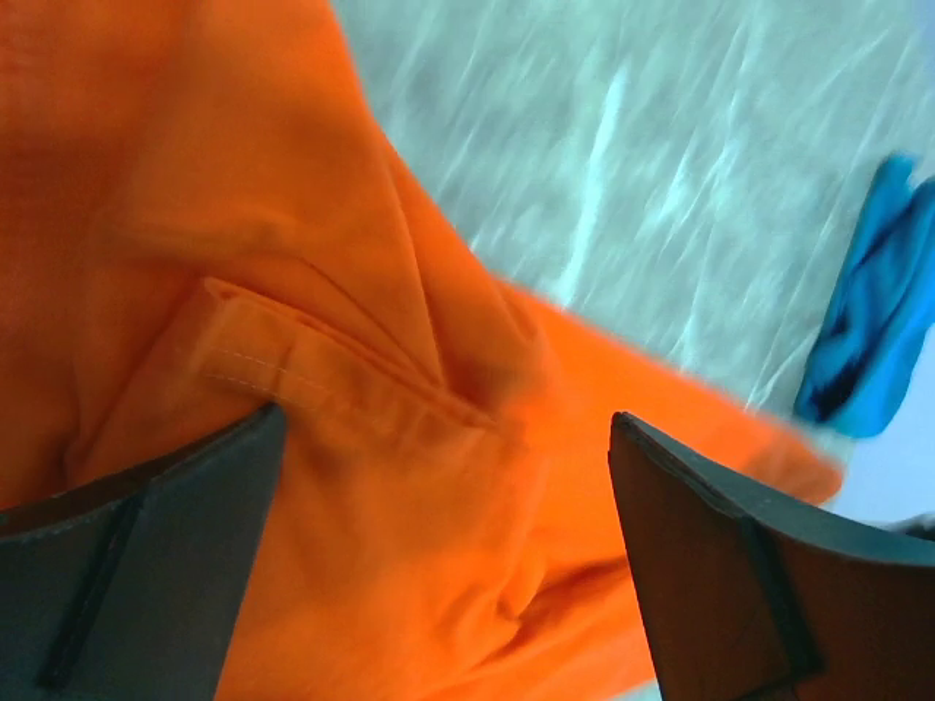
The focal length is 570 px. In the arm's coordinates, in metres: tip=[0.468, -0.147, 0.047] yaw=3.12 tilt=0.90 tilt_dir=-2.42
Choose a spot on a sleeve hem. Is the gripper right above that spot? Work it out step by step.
Sleeve hem: pixel (344, 373)
Spot straight below the gripper: (402, 401)
Offset right in the picture ≈ -0.017 m
Offset up in the picture ≈ 0.013 m
Picture right, in the arm's axes = (cos(yaw), sin(yaw)) = (cos(3.12), sin(3.12)) = (-1.000, 0.022)
Picture up, in the arm's axes = (-sin(yaw), cos(yaw)) = (-0.022, -1.000)
Move = offset right × picture right + offset up × picture up = -0.017 × (-1.000, 0.022) + 0.013 × (-0.022, -1.000) = (0.017, -0.013) m
New position = tip + move = (0.468, -0.147) + (0.017, -0.013) = (0.485, -0.160) m
Distance to move = √(0.017² + (-0.013)²) = 0.021 m
Lined up (within 0.02 m)? 0.021 ≥ 0.02, so no
